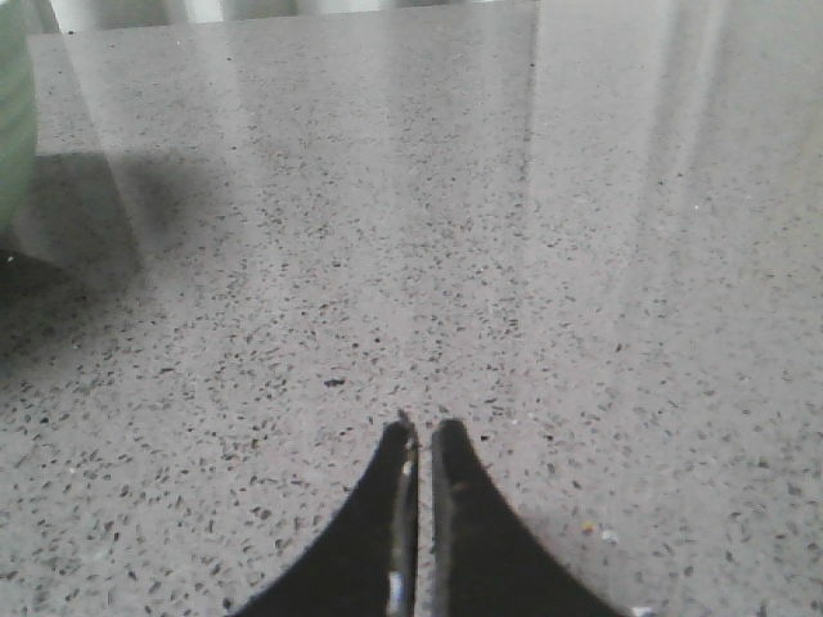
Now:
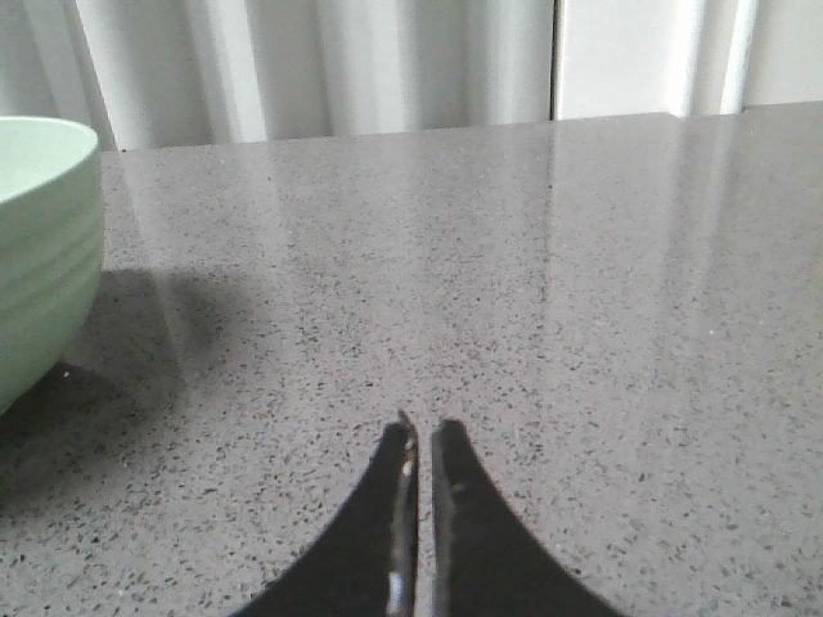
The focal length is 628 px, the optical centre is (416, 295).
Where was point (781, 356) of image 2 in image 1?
[767, 229]
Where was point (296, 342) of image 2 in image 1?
[258, 224]
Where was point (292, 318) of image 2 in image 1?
[254, 200]
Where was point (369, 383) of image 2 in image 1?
[337, 264]
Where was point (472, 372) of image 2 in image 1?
[445, 251]
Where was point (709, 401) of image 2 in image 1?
[691, 274]
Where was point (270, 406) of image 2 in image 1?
[231, 287]
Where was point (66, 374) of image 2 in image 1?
[10, 259]
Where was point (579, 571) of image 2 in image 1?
[551, 438]
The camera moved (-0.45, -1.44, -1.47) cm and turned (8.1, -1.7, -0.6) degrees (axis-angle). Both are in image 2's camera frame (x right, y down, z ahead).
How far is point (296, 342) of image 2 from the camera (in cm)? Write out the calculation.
In image 1: (258, 224)
Lens distortion: small
Without the rotation = (258, 224) rotated by (-8.1, 1.7, 0.6) degrees = (279, 312)
Shift in y = 312 − 342 = -30 px
Pixels from centre = 312 − 295 = 17 px
Depth = (focal length × move down − pixels from centre × move ahead) / shift = (628 × (-1.44) − 17 × (-1.47)) / (-30) = (-904.32 − (-24.99)) / (-30) = -879.33 / (-30) = 29.3 cm
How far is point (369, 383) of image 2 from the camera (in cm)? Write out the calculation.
In image 1: (337, 264)
Lens distortion: small
Without the rotation = (337, 264) rotated by (-8.1, 1.7, 0.6) degrees = (356, 352)
Shift in y = 352 − 383 = -31 px
Pixels from centre = 352 − 295 = 57 px
Depth = (focal length × move down − pixels from centre × move ahead) / shift = (628 × (-1.44) − 57 × (-1.47)) / (-31) = (-904.32 − (-83.79)) / (-31) = -820.53 / (-31) = 26.5 cm
